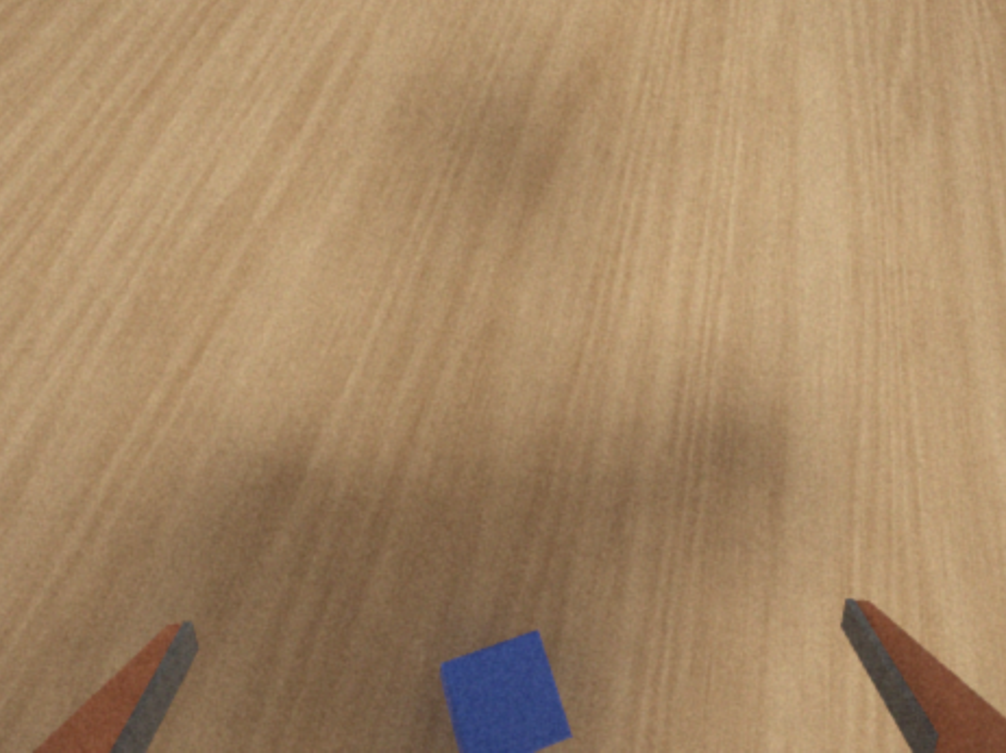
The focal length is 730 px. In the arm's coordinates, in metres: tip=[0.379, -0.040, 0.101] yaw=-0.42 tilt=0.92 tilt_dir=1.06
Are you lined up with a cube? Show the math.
Cube: pixel (504, 697)
Where the gripper would land if lowered straight down: (496, 661)
Gap right in the image ≈ 0.002 m
Gap up in the image ≈ -0.007 m
Image right, in the arm's axes = (cos(yaw), sin(yaw)) = (cos(-0.42), sin(-0.42)) = (0.913, -0.408)
Image up, in the arm's axes = (-sin(yaw), cos(yaw)) = (0.408, 0.913)
Move = gap right · image right + gap up · image up = 0.002 · (0.913, -0.408) + (-0.007) · (0.408, 0.913) = (-0.001, -0.007) m
New position = tip + move = (0.379, -0.040) + (-0.001, -0.007) = (0.378, -0.047) m
Distance to move = √((-0.001)² + (-0.007)²) = 0.007 m
Lined up (within 0.02 m)? 0.007 < 0.02, so yes
